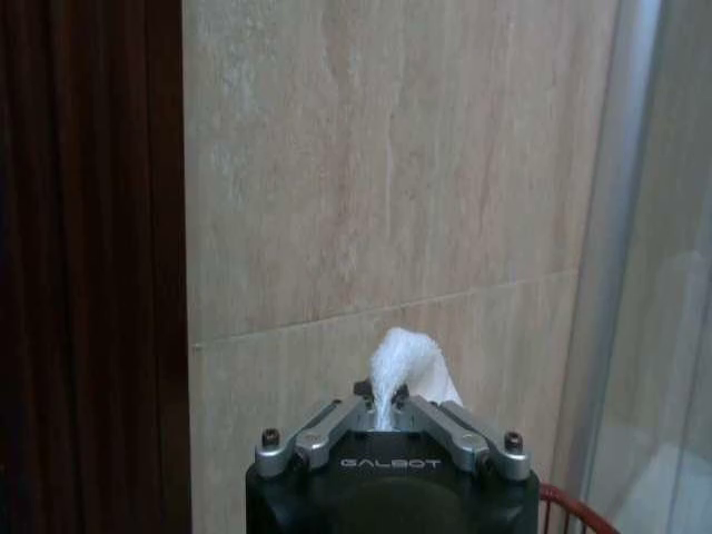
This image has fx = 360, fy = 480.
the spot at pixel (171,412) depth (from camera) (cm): 16.1
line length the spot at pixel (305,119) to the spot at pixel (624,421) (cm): 48.1
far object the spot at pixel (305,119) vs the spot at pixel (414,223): spot at pixel (414,223)
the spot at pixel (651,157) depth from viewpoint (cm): 40.6
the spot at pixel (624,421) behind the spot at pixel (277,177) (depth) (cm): 26.9
